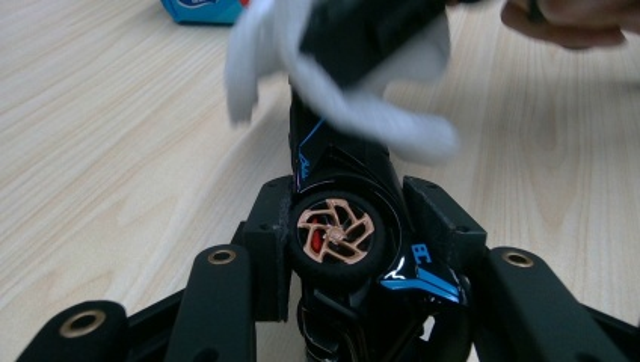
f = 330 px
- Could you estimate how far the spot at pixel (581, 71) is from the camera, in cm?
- Approx. 22.6 centimetres
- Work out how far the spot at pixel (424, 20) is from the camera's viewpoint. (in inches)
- Approx. 3.4 inches
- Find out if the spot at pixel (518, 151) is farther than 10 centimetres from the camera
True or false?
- True
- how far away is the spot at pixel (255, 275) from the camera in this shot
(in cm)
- Approx. 7.0 centimetres
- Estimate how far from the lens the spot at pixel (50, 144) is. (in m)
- Approx. 0.179 metres
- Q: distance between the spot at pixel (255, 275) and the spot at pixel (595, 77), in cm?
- Approx. 26.8 centimetres
